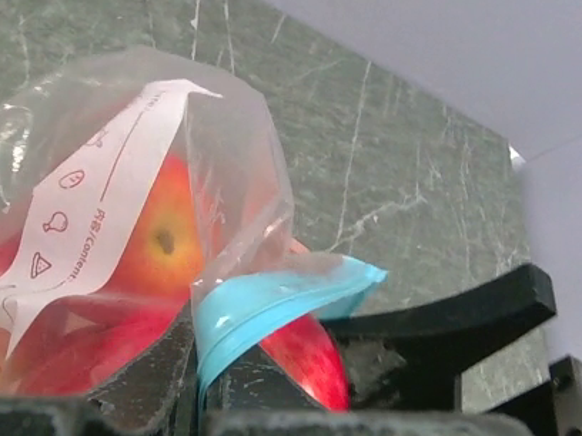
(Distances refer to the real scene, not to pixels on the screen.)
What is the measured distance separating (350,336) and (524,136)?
0.852m

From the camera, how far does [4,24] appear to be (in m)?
0.465

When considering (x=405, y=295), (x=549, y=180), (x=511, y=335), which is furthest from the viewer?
(x=549, y=180)

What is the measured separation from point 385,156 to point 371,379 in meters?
0.556

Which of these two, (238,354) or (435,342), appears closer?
(238,354)

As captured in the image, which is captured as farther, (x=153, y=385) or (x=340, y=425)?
(x=153, y=385)

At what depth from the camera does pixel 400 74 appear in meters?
0.836

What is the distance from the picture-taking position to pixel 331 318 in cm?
21.5

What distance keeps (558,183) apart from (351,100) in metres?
0.422

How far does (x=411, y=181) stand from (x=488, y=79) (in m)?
0.211

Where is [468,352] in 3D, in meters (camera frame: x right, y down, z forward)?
(0.061, 0.047, 0.197)

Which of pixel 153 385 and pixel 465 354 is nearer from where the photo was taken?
pixel 153 385

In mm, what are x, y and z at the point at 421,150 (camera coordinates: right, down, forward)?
(181, -94, 807)

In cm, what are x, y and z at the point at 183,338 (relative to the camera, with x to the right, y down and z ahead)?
(-2.1, 2.4, 10.8)

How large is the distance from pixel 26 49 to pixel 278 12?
34.6 cm

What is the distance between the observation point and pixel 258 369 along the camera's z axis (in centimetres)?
9.4

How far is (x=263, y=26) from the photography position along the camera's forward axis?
27.09 inches

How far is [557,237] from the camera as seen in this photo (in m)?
0.924

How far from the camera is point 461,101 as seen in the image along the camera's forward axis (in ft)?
2.910

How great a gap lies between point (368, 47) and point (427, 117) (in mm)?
141

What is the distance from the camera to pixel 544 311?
0.584 ft

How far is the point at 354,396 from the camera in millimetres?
223

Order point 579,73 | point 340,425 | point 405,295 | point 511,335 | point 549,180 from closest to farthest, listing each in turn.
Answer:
point 340,425
point 511,335
point 405,295
point 579,73
point 549,180
